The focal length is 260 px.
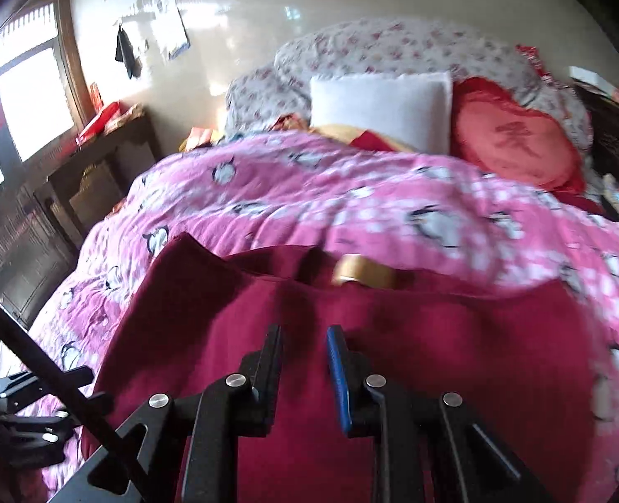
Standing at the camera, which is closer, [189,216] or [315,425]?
[315,425]

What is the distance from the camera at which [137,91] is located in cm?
122.6

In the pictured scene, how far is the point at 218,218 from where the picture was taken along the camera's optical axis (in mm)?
254

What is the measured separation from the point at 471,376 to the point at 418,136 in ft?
1.879

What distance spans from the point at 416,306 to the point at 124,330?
207 mm

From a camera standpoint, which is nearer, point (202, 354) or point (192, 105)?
point (202, 354)

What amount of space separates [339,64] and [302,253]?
28.61 inches

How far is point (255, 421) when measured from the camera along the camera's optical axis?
0.062 m

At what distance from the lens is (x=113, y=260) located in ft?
0.932

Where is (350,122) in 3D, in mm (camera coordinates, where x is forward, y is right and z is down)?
(582, 104, -326)

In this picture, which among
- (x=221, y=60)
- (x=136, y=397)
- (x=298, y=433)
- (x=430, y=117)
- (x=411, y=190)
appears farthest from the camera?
(x=221, y=60)

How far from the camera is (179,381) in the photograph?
0.138m

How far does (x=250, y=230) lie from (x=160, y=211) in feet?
0.504

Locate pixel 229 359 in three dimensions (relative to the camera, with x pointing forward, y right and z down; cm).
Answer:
(13.8, -4.8, 6.5)

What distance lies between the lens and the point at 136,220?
0.293m

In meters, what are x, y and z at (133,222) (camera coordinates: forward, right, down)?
(0.296, -0.247, -0.045)

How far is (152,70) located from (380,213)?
1782mm

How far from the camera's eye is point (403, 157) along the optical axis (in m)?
0.367

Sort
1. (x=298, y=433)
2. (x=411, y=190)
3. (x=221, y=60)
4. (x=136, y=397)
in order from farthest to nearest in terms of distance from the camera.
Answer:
(x=221, y=60), (x=411, y=190), (x=136, y=397), (x=298, y=433)

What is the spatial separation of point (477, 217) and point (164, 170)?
1.833 ft

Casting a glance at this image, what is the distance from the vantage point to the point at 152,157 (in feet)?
5.029

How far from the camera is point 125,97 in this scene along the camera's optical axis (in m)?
1.275

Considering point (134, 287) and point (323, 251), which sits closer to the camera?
point (323, 251)
